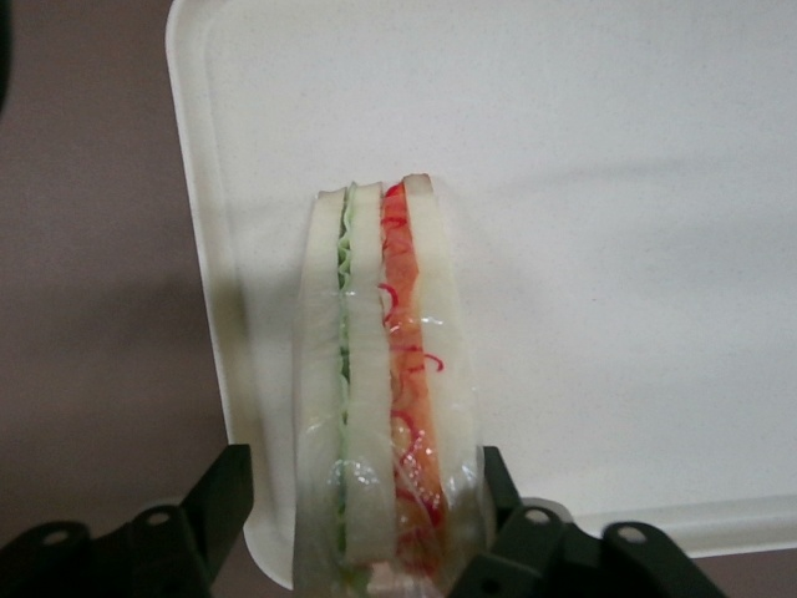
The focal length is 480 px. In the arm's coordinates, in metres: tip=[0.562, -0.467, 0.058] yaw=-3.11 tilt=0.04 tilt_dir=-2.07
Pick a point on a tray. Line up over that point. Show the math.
Tray: at (604, 146)
Spot straight below the gripper: (366, 460)
Offset right in the image ≈ 0.100 m
Offset up in the image ≈ 0.111 m
Image right, in the arm's axes = (cos(yaw), sin(yaw)) = (cos(-3.11), sin(-3.11)) = (-1.000, -0.032)
Image up, in the arm's axes = (-sin(yaw), cos(yaw)) = (0.032, -1.000)
Move = offset right × image right + offset up × image up = 0.100 × (-1.000, -0.032) + 0.111 × (0.032, -1.000) = (-0.096, -0.114) m
Target = tip + move = (0.562, -0.467) + (-0.096, -0.114) = (0.466, -0.581) m
Distance to move = √((-0.096)² + (-0.114)²) = 0.149 m
Lined up before the move (within 0.02 m)? 0.149 ≥ 0.02, so no
